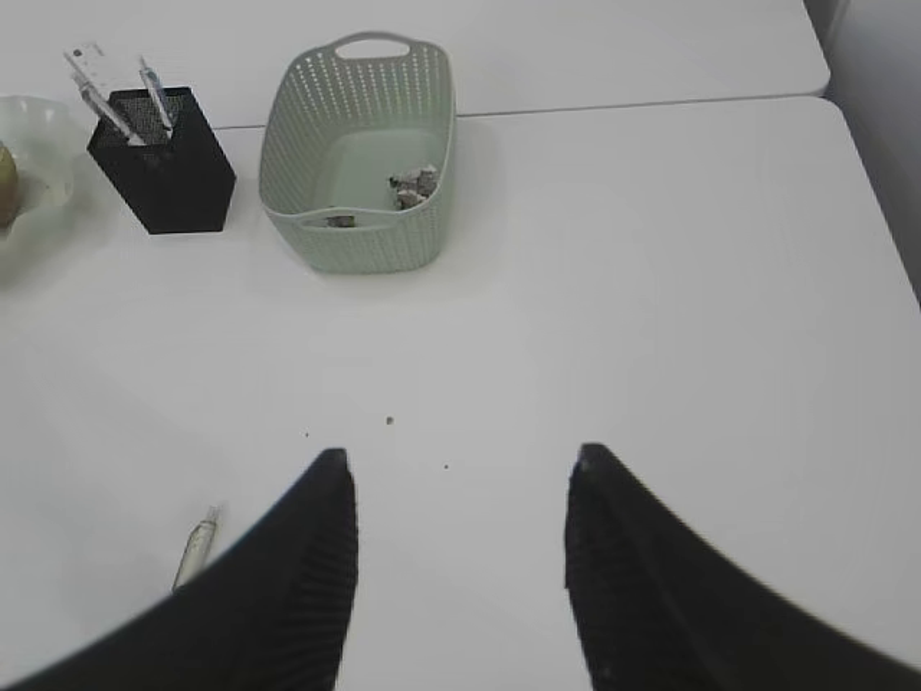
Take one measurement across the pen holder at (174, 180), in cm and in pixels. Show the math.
Real size ≈ 9.4 cm
Edges: (115, 188), (213, 136)
Size in the image = √((213 − 115)² + (188 − 136)²) = 111 px
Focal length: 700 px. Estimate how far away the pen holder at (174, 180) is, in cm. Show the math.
Depth = focal length × real size ÷ size in the image = 700 × 9.4 ÷ 111 = 59.3 cm
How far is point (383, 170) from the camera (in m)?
0.683
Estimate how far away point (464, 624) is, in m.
0.457
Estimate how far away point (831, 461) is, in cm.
48.9
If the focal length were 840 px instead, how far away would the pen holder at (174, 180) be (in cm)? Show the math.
Depth = focal length × real size ÷ size in the image = 840 × 9.4 ÷ 111 = 71.1 cm
